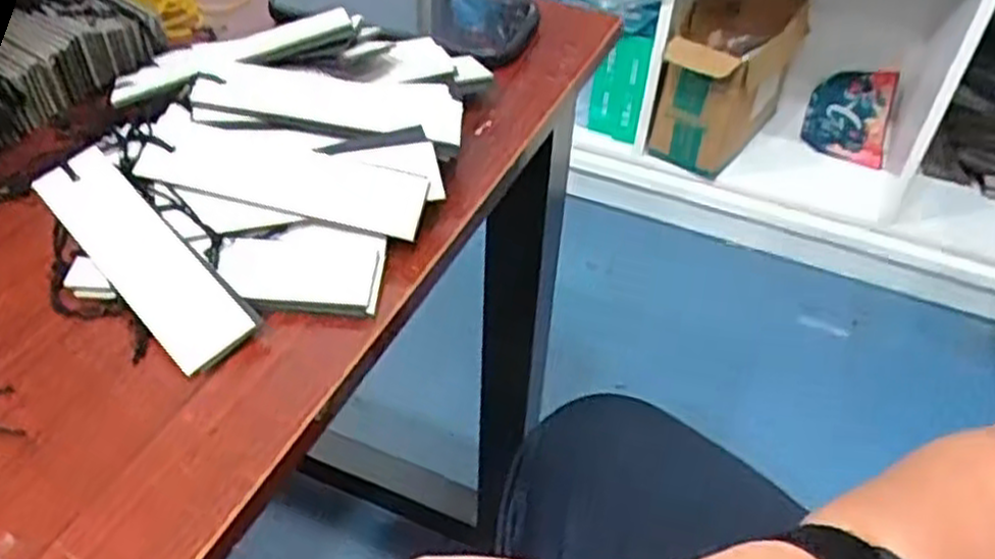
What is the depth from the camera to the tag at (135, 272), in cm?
34.0
